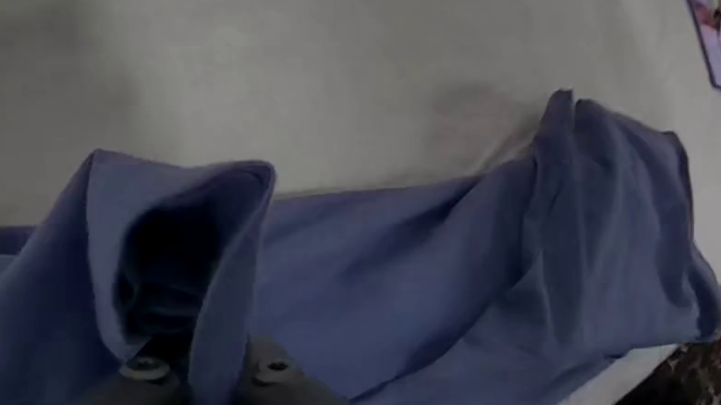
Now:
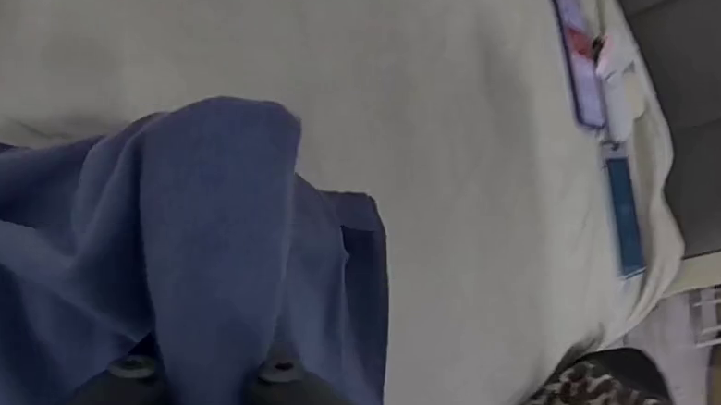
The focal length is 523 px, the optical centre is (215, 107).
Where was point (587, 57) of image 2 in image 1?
[711, 27]
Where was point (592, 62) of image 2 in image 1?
[716, 31]
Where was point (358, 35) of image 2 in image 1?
[558, 26]
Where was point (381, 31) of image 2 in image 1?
[571, 22]
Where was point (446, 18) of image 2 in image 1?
[610, 6]
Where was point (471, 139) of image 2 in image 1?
[641, 104]
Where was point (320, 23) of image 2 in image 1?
[534, 19]
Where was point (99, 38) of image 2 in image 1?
[409, 42]
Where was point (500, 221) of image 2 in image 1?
hidden
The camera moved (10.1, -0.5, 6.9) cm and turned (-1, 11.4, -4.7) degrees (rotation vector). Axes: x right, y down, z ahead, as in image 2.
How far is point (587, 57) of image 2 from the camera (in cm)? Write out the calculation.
In image 1: (711, 27)
Lens distortion: too large to triangulate
Depth by eye ≈ 48.7 cm
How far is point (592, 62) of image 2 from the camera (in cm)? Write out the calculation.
In image 1: (716, 31)
Lens distortion: too large to triangulate
Depth by eye ≈ 49.2 cm
